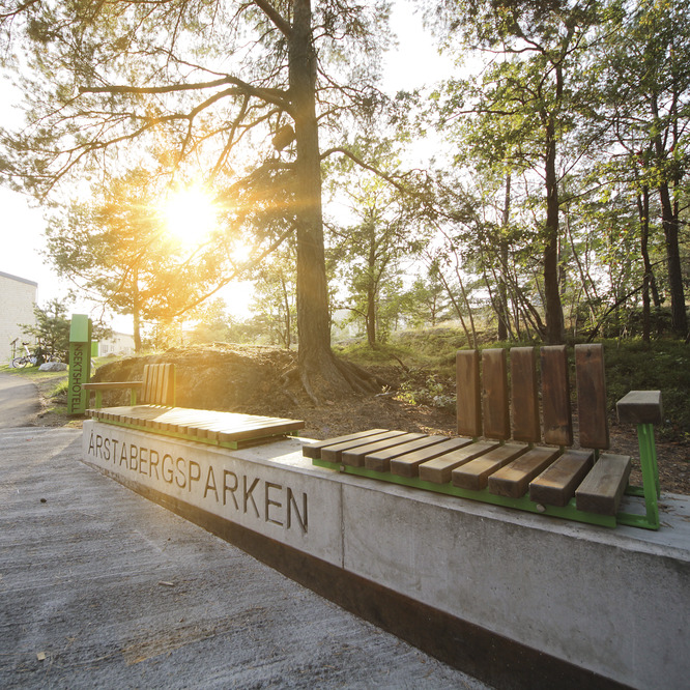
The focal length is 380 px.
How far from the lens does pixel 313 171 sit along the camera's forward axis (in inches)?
304

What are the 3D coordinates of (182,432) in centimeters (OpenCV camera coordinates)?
(-126, 68, 298)

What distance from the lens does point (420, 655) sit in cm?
160

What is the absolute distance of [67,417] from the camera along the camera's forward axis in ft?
26.0

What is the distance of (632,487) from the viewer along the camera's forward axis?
61.8 inches

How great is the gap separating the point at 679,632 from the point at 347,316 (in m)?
16.5

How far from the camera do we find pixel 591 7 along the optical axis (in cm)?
673

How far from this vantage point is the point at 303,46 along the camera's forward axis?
756 centimetres

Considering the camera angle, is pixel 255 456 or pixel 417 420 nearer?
pixel 255 456

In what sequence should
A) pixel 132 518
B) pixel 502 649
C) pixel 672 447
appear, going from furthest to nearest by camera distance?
pixel 672 447, pixel 132 518, pixel 502 649

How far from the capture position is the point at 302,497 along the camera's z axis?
2.09 meters

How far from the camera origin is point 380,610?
176 cm

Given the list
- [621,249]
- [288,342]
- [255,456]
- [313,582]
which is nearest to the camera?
[313,582]

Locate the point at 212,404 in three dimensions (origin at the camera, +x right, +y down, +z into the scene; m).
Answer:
(-2.42, 1.09, 7.02)

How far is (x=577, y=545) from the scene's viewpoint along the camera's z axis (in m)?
1.21

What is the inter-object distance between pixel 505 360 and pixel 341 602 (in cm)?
147

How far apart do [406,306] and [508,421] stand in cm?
1428

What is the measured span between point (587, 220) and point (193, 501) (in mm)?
11242

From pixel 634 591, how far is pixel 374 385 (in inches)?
269

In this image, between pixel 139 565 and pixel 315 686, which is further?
pixel 139 565

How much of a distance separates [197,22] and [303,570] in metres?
10.0

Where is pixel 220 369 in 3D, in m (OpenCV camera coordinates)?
(-2.47, 0.48, 7.57)

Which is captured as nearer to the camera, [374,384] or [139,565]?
[139,565]
